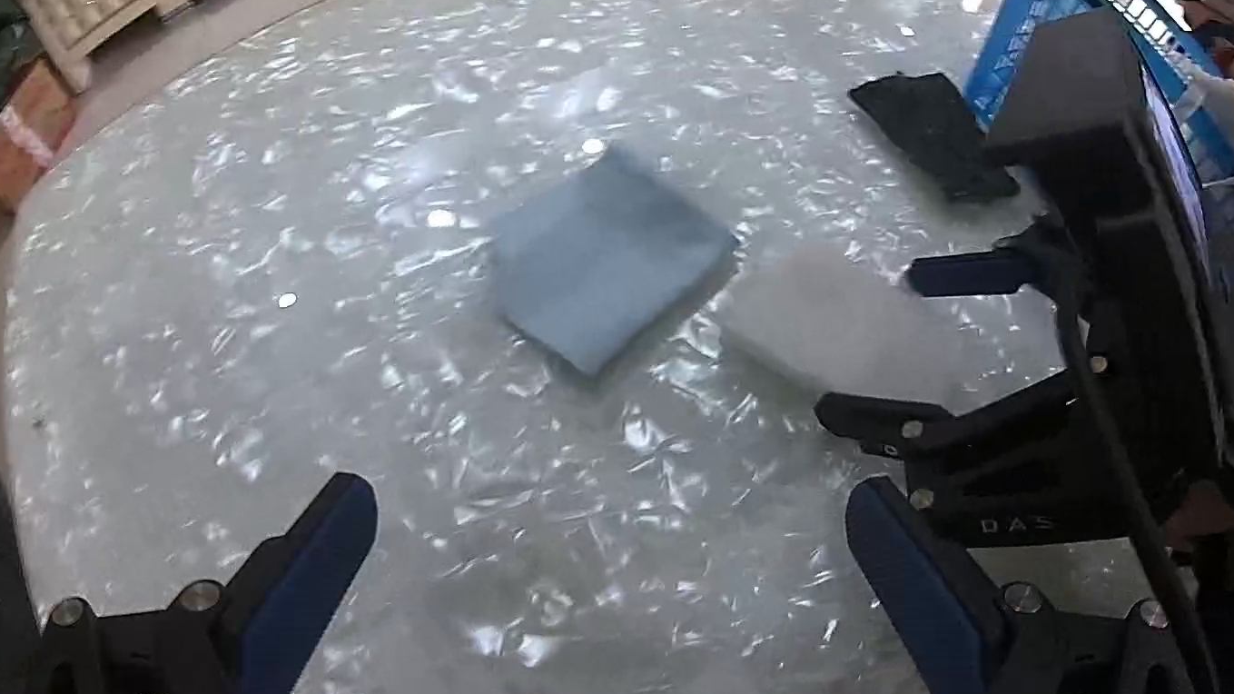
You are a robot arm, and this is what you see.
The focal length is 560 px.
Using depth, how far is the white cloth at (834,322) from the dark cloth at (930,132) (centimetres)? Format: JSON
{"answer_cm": 15.2}
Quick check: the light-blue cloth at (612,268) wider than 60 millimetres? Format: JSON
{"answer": true}
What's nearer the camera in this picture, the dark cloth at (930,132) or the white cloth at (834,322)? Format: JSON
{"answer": "white cloth"}
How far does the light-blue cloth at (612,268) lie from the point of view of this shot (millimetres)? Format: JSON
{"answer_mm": 212}
